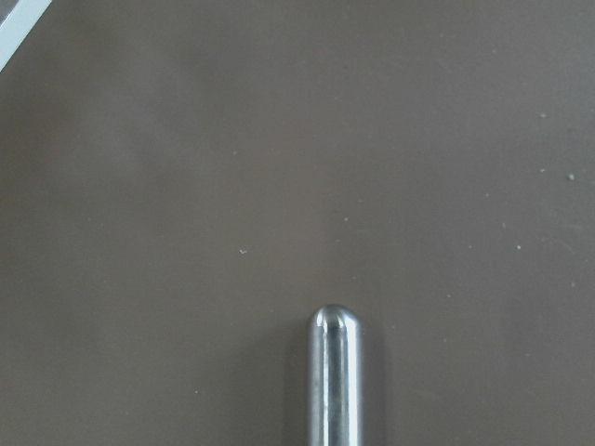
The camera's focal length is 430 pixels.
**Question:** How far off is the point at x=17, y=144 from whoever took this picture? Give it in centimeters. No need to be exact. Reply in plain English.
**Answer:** The image puts the point at x=17, y=144 at a depth of 22 cm.

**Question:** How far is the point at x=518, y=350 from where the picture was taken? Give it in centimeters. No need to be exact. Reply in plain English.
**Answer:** From where the picture was taken, the point at x=518, y=350 is about 19 cm away.

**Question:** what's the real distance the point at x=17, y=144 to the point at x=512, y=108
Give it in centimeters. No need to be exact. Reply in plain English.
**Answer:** The straight-line distance between the point at x=17, y=144 and the point at x=512, y=108 is 25 cm.

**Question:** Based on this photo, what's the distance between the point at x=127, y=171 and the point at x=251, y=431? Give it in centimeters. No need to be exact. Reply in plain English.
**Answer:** From the point at x=127, y=171 to the point at x=251, y=431 it is 14 cm.

